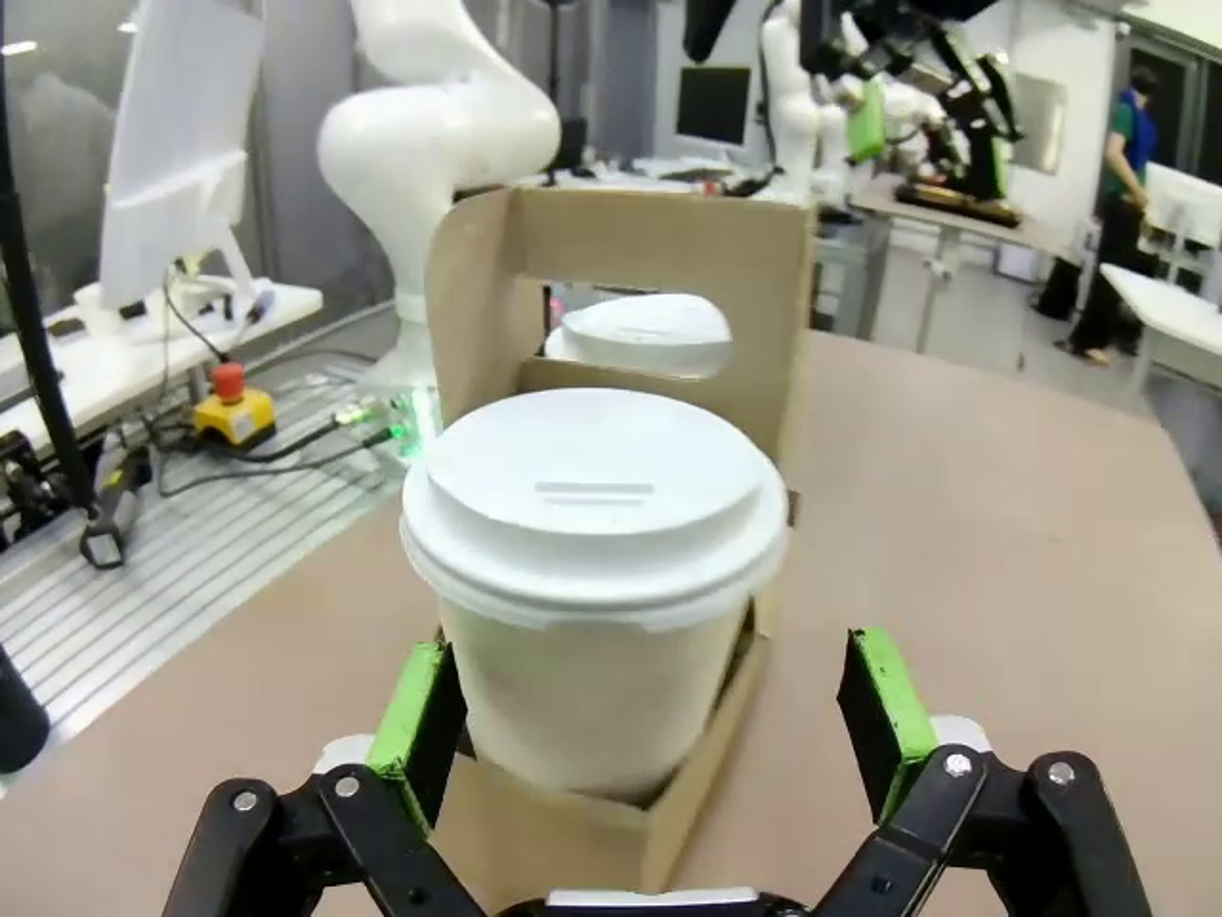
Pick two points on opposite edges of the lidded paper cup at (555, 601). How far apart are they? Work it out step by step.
True size ~ 10.5 cm
Opposite edges: (486, 753), (650, 393)
Size in the image = sqrt((650 - 486)**2 + (753 - 393)**2) = 396 px
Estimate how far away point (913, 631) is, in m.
0.349
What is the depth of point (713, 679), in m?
0.167
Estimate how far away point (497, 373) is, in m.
0.200
